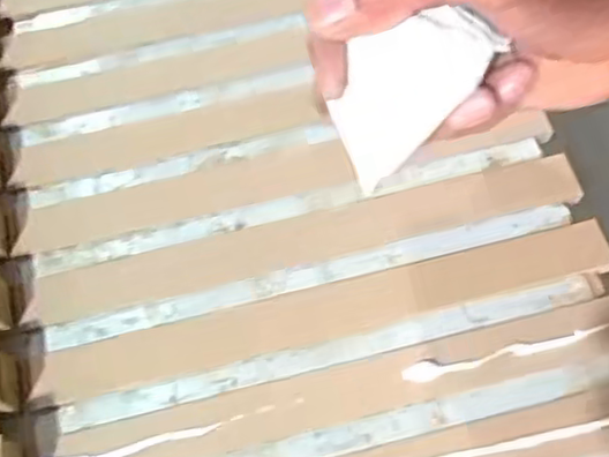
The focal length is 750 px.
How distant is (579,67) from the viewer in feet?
0.87

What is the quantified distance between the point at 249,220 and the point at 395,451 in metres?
0.11

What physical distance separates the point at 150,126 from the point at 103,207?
4.3cm

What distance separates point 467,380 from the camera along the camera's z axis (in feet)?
0.90

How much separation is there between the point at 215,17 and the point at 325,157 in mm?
98

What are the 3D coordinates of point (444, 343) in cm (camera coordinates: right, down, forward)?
(5.3, 4.3, 28.1)

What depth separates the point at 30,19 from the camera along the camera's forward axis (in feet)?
1.18

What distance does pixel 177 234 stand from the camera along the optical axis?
0.31 meters

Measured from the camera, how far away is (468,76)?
24.6 centimetres

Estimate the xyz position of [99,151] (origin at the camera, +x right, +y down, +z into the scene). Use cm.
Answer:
(-8.9, -3.3, 32.3)

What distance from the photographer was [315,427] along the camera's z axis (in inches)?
10.62

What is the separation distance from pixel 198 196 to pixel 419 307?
0.10m

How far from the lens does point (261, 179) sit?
0.32m

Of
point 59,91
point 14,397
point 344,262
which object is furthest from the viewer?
point 59,91

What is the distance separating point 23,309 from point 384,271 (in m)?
0.14

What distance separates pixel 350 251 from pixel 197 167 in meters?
0.08

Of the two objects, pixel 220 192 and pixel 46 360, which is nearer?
pixel 46 360

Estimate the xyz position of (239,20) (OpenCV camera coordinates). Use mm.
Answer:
(-31, -100, 357)

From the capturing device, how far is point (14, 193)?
315mm

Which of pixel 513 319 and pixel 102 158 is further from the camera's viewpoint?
pixel 102 158

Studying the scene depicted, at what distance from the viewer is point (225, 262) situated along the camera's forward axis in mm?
299

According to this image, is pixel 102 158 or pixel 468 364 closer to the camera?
pixel 468 364

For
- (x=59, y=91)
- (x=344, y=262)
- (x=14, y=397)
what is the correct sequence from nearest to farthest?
(x=14, y=397)
(x=344, y=262)
(x=59, y=91)
